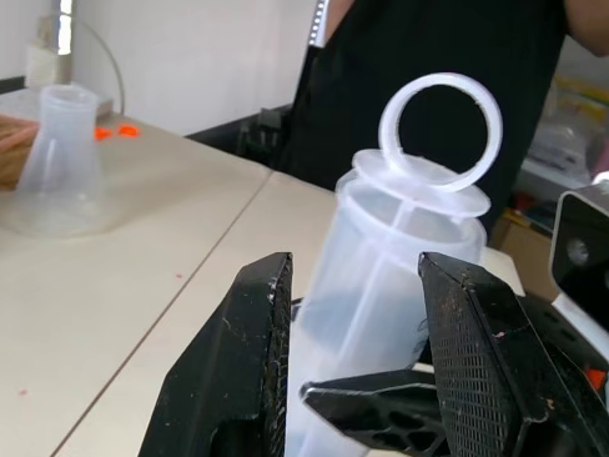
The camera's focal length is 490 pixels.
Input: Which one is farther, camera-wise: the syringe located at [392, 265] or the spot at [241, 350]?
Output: It's the syringe located at [392, 265].
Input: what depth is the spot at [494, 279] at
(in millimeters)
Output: It's roughly 81 mm from the lens.
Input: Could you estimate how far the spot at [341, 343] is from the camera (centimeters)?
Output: Looks like 14.3 cm.
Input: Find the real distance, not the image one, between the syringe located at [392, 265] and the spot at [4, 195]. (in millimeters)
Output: Roughly 485 mm in a straight line.
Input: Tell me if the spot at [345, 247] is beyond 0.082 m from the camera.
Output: Yes
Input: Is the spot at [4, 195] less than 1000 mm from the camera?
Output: Yes
